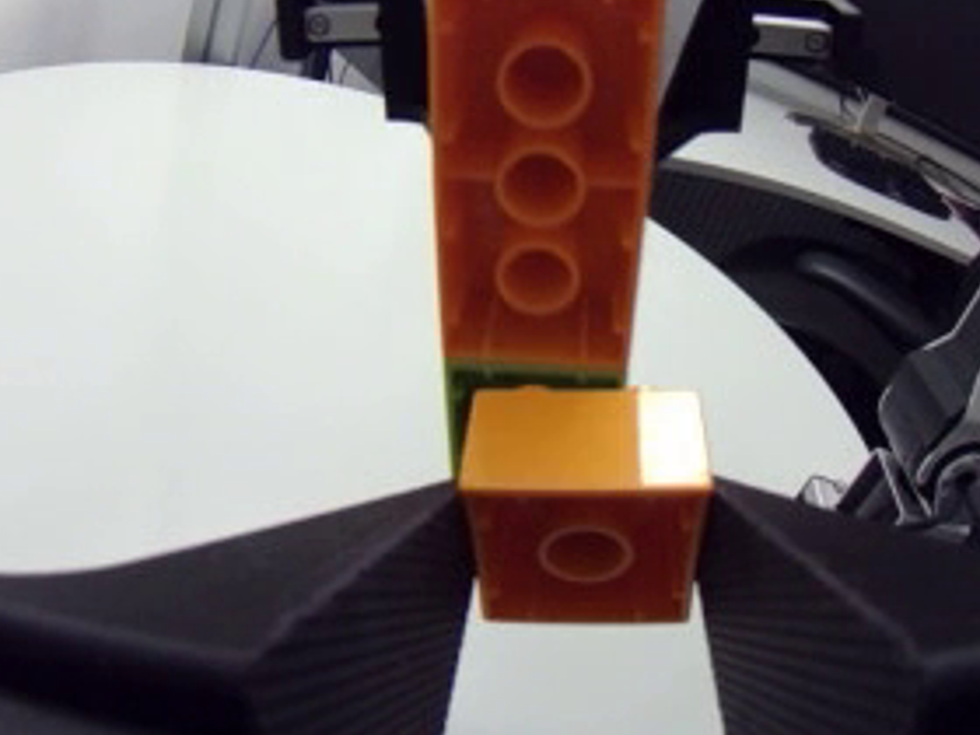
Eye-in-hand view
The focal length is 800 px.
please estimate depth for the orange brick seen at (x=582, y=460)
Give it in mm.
Maybe 95 millimeters.
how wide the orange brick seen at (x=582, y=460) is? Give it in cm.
Around 2.8 centimeters across.
